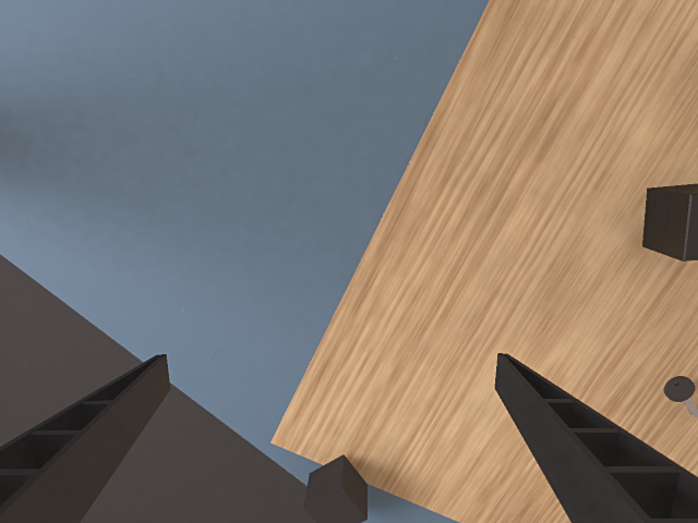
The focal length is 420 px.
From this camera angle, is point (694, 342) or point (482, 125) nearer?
point (482, 125)

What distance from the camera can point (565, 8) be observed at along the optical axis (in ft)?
0.931

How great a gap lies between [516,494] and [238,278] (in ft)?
1.046

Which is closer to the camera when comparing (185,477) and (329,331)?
(329,331)

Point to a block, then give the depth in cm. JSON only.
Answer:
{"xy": [672, 221], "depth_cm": 28.8}

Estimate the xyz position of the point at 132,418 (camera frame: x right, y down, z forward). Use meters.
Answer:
(-0.058, 0.042, 0.113)

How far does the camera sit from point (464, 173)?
0.315 metres

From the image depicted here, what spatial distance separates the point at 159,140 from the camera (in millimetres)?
318

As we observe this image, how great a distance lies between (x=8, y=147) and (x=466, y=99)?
1.141ft

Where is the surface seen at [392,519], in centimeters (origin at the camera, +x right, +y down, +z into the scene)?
(4.1, 24.6, 40.1)

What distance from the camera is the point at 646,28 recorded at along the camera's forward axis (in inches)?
11.22

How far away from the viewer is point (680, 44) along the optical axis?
287 mm

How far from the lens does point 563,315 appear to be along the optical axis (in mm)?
341

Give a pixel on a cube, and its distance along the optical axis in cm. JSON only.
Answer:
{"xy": [336, 494], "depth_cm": 34.8}

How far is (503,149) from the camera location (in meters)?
0.309

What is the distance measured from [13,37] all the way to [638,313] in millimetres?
516

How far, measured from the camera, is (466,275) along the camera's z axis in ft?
1.099

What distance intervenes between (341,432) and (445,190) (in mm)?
229

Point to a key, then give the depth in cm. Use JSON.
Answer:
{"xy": [682, 392], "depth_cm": 35.1}

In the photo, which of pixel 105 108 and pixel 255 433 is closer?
pixel 105 108
